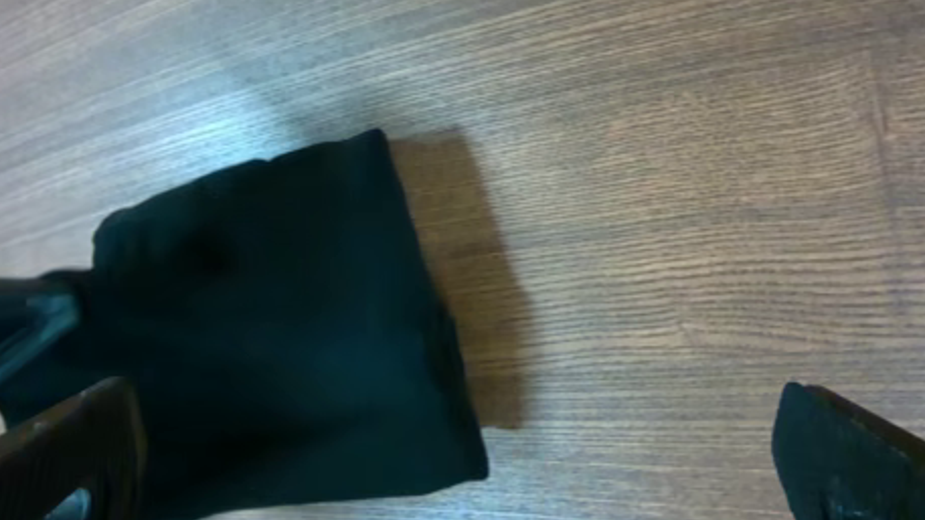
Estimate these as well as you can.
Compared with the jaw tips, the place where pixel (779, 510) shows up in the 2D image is lower.
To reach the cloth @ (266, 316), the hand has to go left.
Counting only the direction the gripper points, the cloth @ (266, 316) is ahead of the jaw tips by 13.9cm.
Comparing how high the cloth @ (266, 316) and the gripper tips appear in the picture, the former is higher.
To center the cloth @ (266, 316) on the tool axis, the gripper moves 8.3cm left and 8.8cm down.
